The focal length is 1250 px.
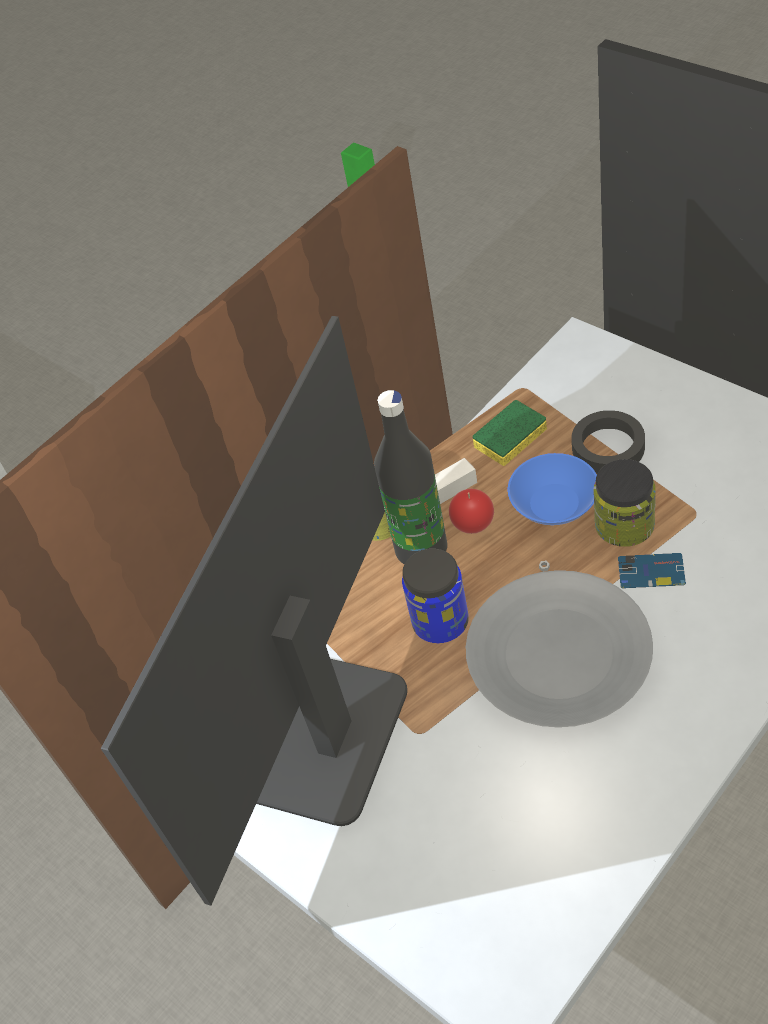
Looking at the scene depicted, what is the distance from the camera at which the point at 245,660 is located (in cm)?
132.4

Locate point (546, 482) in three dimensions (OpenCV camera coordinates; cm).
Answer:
(23.5, -4.3, 180.7)

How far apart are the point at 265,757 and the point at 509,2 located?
12.374ft

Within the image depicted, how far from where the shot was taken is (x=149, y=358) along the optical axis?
5.931 feet

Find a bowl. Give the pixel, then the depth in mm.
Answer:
(552, 488), 1801 mm

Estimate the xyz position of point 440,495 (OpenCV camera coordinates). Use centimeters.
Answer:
(8.2, -2.4, 180.6)

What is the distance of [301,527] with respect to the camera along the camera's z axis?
1.405 metres

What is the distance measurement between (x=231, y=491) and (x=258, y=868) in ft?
2.428

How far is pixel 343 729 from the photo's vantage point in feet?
5.174

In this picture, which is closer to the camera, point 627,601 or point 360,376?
point 627,601

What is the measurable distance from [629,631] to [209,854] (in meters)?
0.620

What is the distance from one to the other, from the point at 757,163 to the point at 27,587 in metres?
1.186

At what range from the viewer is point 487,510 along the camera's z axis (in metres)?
1.741

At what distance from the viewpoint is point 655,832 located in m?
1.456

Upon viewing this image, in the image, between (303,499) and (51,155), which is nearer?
(303,499)

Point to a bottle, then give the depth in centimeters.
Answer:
[407,484], 161.4 centimeters

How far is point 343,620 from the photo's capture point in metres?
1.715

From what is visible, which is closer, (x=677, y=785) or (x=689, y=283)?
(x=677, y=785)

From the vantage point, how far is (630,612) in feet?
5.350
